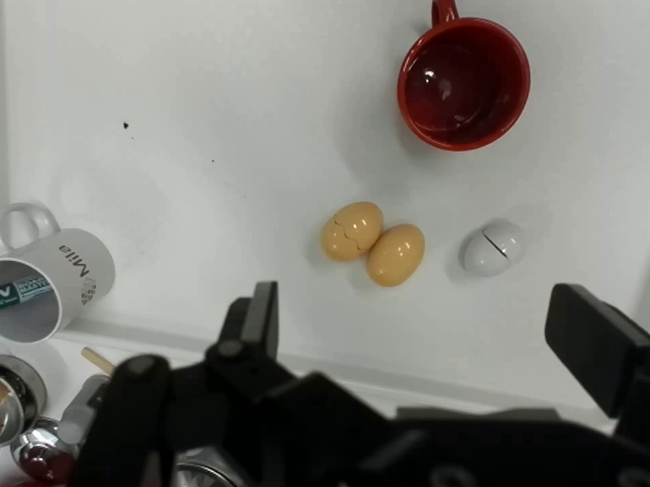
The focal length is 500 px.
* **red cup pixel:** (462, 84)
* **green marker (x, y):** Not in the image.
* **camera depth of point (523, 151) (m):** 0.44
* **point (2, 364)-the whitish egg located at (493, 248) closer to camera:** whitish egg located at (493, 248)
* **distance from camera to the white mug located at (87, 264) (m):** 0.48
